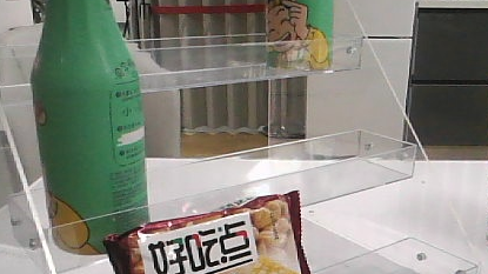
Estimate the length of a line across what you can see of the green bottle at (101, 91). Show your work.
Actual span ≈ 6.4 cm
Opposite edges: (33, 99), (139, 88)
Span in the image = √((139 - 33)² + (99 - 88)²) = 107 px
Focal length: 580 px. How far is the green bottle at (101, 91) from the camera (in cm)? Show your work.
Distance = focal length × actual span / span in the image = 580 × 6.4 / 107 = 34.7 cm
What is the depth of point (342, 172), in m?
0.499
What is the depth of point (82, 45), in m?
0.345
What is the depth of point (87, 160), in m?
0.361
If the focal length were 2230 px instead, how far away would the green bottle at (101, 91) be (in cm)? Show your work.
Distance = focal length × actual span / span in the image = 2230 × 6.4 / 107 = 133.4 cm
